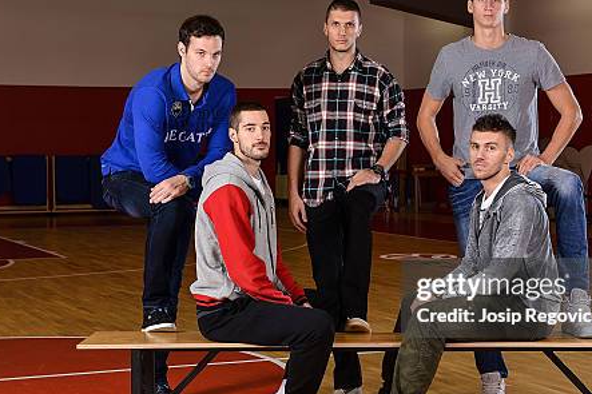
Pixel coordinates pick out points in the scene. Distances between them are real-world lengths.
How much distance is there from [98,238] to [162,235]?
10.5m

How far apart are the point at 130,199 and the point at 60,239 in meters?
10.3

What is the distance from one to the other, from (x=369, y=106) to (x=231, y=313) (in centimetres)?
129

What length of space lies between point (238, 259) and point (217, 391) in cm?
137

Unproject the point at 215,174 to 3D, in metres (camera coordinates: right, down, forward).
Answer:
(-0.31, -0.09, 4.70)

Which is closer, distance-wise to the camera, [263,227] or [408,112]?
[263,227]

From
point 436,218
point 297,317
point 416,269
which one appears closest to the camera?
point 297,317

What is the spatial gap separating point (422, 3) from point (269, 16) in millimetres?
5681

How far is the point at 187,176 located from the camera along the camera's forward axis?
5.25 metres

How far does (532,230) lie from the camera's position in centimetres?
450

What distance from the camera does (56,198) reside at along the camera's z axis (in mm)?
20663

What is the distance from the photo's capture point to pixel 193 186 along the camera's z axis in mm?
5300

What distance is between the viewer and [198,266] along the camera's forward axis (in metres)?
4.76

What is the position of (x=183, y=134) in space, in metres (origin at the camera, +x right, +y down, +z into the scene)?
(-0.51, -0.28, 5.40)

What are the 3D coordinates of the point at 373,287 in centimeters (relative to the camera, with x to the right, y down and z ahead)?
(64, 75, 989)

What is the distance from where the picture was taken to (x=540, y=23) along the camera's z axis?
18.8 meters

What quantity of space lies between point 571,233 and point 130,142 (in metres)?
2.03

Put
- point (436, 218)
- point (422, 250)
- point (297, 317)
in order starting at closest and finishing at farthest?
point (297, 317), point (422, 250), point (436, 218)

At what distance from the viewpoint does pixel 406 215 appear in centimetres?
1963

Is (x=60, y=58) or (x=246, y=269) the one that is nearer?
(x=246, y=269)

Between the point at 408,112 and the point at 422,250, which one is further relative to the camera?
the point at 408,112

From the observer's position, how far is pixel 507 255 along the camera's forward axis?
14.7 feet

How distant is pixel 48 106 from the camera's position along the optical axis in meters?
20.7
